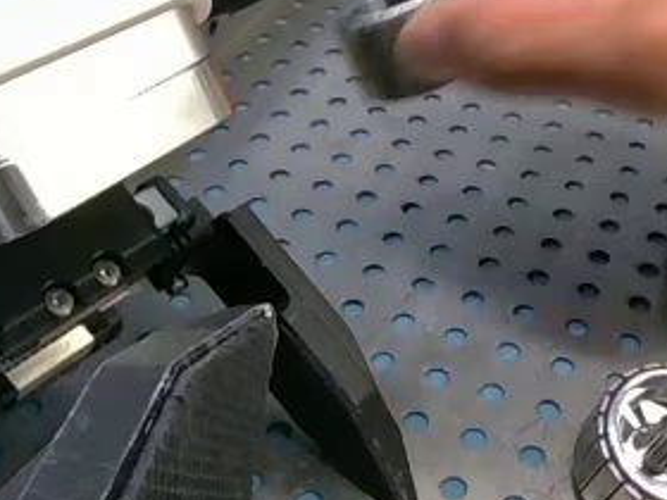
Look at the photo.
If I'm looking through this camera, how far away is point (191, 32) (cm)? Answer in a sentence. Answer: The estimated depth of point (191, 32) from the camera is 14.3 centimeters.
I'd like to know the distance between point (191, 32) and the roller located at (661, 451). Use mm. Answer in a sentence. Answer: In the real scene, point (191, 32) and the roller located at (661, 451) are separated by 130 millimeters, point to point.
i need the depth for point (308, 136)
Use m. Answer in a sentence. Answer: Relative to the camera, point (308, 136) sits at a depth of 0.321 meters.
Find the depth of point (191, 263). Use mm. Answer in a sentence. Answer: Point (191, 263) lies at roughly 218 millimeters from the camera.
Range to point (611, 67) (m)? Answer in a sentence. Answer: The camera is separated from point (611, 67) by 0.162 meters.
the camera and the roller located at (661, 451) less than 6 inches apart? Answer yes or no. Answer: no
